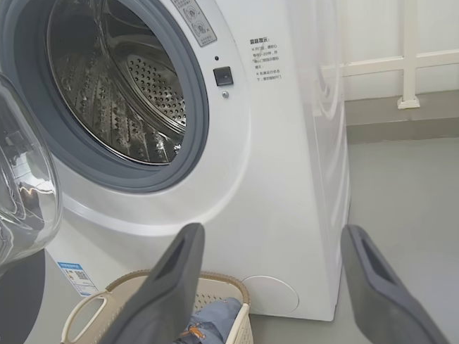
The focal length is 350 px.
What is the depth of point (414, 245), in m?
0.703
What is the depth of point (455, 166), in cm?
91.1
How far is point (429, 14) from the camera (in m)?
1.021
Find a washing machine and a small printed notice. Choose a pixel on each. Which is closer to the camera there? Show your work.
Washing machine: at (208, 117), depth ≈ 44.6 cm
Small printed notice: at (267, 65), depth ≈ 36.5 cm
Comparison: 36.5 < 44.6
Closer: small printed notice
